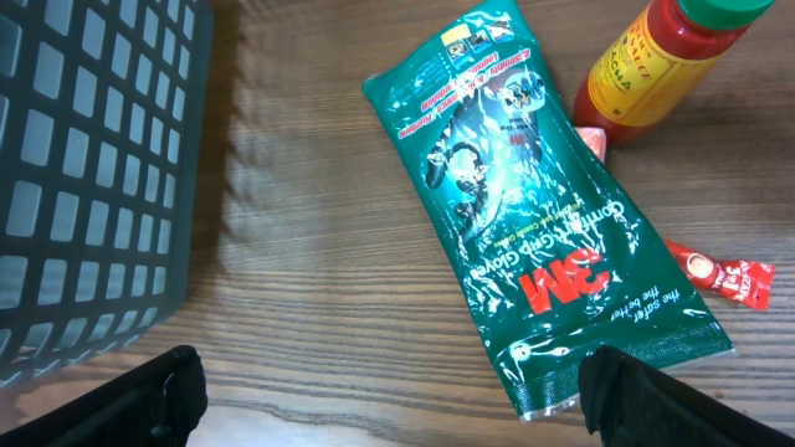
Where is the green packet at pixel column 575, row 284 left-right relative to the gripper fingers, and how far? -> Best guess: 12.0 cm to the right.
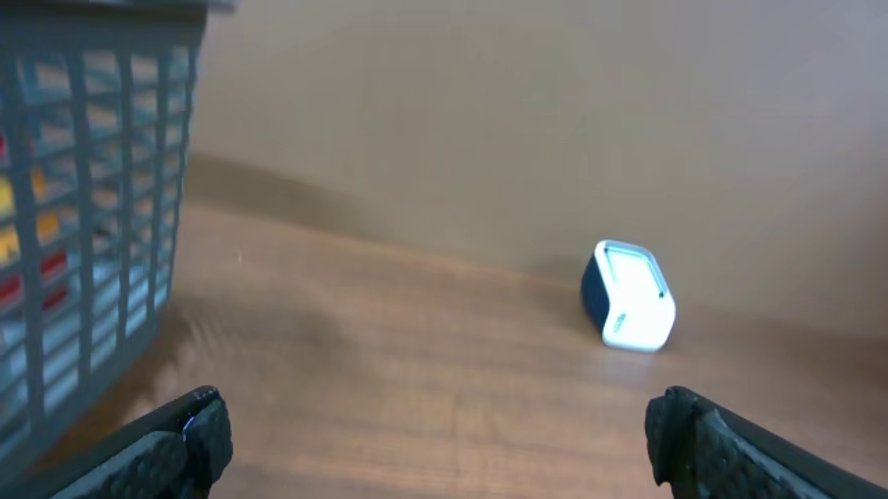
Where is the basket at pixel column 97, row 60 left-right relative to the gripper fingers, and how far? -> Best guess: 16.3 cm to the left.
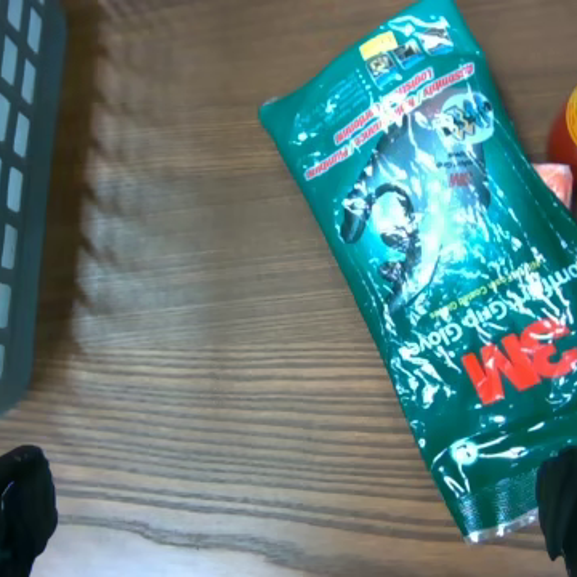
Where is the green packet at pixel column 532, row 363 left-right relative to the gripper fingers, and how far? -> Best guess: 12.0 cm to the right.
